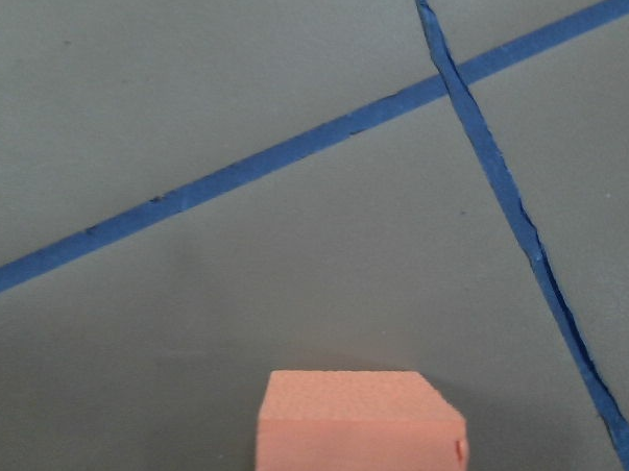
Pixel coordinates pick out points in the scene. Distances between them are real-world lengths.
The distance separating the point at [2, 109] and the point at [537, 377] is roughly 255 millimetres.
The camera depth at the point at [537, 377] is 202 millimetres.
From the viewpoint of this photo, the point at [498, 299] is 205 millimetres away.
